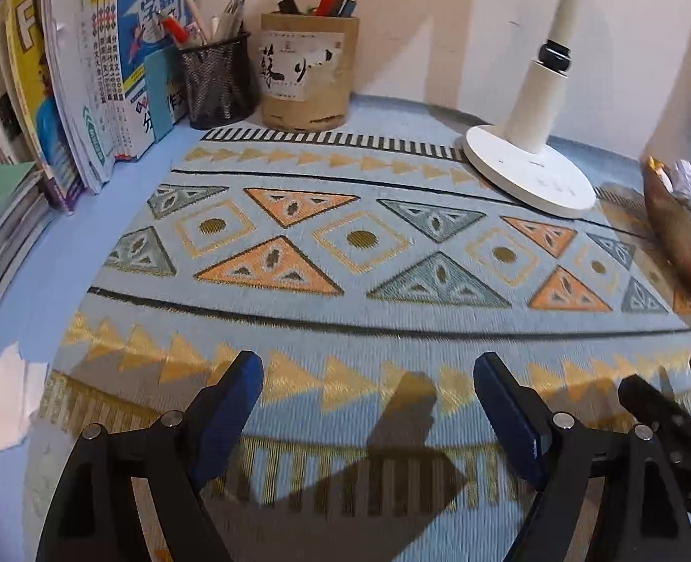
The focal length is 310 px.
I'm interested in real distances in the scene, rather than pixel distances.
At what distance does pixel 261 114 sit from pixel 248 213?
15.0cm

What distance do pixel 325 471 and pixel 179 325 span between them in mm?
98

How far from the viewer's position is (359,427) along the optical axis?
119mm

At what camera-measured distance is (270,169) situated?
0.23 m

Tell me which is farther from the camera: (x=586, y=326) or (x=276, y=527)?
(x=586, y=326)

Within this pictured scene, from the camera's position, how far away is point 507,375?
0.290ft

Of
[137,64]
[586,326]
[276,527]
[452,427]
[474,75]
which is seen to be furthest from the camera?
[474,75]

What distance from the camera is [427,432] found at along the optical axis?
11.8 centimetres

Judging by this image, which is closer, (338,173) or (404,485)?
(404,485)

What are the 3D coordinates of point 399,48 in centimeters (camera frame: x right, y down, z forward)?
(5.4, -25.3, 26.8)

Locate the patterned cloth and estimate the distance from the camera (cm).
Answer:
[369,288], 16.4 cm

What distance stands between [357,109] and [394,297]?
256 mm

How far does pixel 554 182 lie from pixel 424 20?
216 millimetres

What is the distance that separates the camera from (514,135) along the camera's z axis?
265mm

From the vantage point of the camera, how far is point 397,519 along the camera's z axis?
0.09 metres

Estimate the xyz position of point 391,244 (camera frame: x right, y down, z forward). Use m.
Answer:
(0.028, -0.022, 0.185)

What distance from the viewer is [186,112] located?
29.8cm

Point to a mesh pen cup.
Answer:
(215,84)

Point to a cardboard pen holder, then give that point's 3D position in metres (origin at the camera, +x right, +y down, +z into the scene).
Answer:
(308,74), at (-0.034, -0.176, 0.226)

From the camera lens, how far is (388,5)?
0.23 meters
